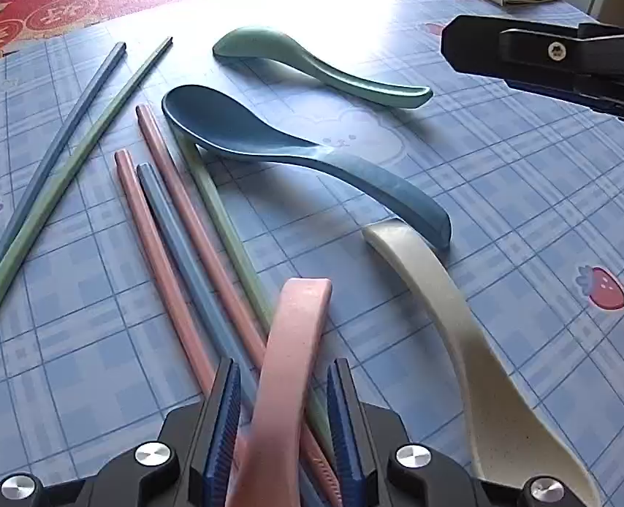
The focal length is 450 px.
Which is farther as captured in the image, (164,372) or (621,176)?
(621,176)

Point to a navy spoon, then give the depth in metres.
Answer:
(284, 155), 0.189 metres

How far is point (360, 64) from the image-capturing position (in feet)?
0.909

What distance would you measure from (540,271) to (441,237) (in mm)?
52

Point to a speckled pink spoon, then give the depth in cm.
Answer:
(262, 500), 10.4 cm

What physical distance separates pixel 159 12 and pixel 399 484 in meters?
0.370

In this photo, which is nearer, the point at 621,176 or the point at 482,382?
the point at 482,382

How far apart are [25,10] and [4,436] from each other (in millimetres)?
415

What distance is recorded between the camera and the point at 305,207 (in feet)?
0.636

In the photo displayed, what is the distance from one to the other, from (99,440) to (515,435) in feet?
0.440

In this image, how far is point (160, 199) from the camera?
18.3 centimetres

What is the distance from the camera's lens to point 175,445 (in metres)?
0.080

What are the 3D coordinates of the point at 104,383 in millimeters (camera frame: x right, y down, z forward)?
(-70, 45, 137)

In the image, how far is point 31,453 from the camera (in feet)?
0.385

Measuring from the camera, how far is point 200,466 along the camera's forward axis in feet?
0.241

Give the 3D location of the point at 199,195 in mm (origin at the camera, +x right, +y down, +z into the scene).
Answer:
(-49, -25, 190)

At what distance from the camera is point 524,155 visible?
0.235m

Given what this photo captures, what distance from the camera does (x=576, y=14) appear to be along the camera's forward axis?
0.440 m

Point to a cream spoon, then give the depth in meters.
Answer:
[473,353], 0.137 meters

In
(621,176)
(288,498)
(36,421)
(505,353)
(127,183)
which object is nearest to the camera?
(288,498)
